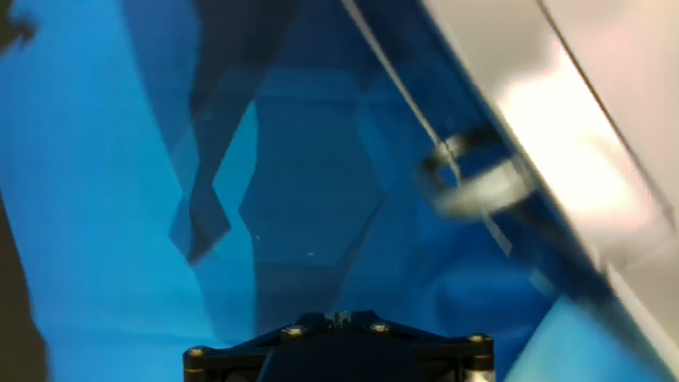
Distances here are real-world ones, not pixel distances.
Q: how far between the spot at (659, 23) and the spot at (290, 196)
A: Around 31.6 centimetres.
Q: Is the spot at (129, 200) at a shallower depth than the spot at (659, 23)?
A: no
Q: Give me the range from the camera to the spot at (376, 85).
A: Around 39.0 centimetres.
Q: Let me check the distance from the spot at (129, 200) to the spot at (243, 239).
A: Roughly 10.4 centimetres in a straight line.
